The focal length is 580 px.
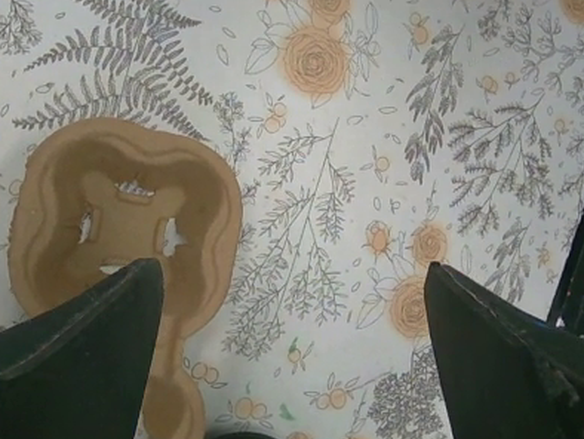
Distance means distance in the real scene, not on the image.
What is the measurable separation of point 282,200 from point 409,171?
0.090 meters

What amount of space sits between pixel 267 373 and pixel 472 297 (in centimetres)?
25.6

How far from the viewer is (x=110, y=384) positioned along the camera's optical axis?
112mm

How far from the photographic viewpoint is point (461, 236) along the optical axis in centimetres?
39.5

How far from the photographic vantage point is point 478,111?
0.395 metres

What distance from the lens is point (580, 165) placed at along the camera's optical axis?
0.427 meters

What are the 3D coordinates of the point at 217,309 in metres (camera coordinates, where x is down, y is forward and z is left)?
(0.045, 0.296, 0.038)

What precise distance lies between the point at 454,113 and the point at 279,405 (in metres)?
0.221

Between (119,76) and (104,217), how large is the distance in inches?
3.05

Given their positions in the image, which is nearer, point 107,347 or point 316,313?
point 107,347

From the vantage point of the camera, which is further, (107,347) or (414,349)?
(414,349)

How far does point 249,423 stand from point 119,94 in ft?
0.675

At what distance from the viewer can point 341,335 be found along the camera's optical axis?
36.8cm

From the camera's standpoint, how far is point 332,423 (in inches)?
14.53

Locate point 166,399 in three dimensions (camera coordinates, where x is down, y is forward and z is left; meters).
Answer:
(0.093, 0.304, 0.065)

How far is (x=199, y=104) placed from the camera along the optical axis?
0.332 metres

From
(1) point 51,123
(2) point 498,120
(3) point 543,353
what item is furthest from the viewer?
(2) point 498,120

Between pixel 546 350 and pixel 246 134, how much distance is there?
272 mm

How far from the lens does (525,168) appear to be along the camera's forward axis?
410 millimetres

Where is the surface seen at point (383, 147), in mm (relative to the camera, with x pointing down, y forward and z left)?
(-46, 372, -59)

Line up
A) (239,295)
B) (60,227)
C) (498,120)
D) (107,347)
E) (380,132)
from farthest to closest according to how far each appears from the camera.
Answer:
(498,120) > (380,132) > (239,295) > (60,227) > (107,347)

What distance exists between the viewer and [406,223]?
38.0cm

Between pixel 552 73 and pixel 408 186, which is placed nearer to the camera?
pixel 408 186
